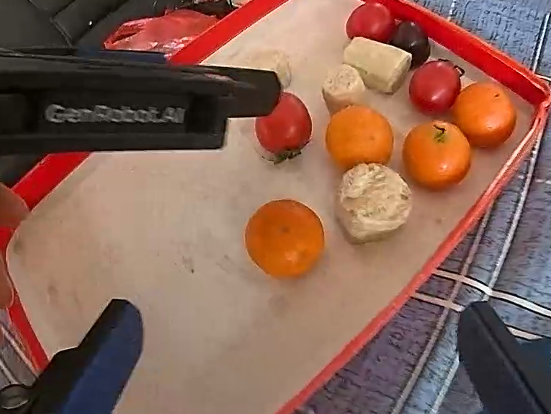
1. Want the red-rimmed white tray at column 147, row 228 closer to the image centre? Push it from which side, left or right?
Left.
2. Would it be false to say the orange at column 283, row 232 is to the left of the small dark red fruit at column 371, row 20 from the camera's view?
No.
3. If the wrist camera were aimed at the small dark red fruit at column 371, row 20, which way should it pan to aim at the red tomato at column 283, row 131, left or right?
Left.
